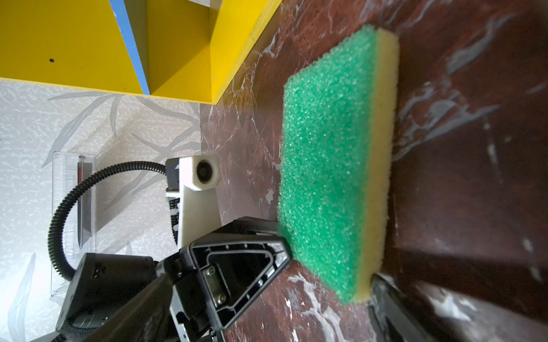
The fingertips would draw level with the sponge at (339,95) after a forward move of 0.038 m.
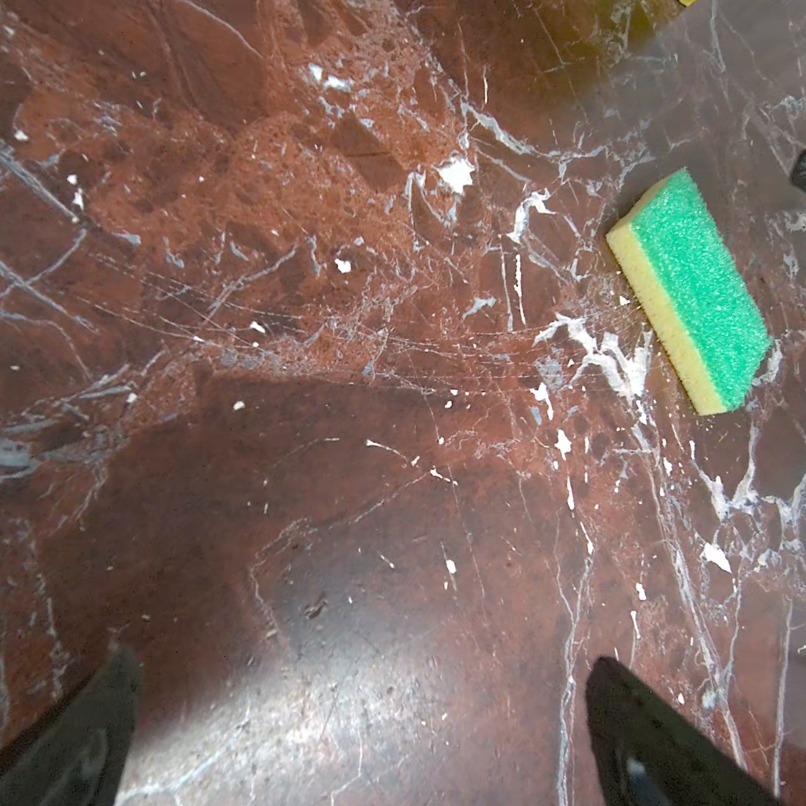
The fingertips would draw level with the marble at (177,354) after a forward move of 0.074 m.
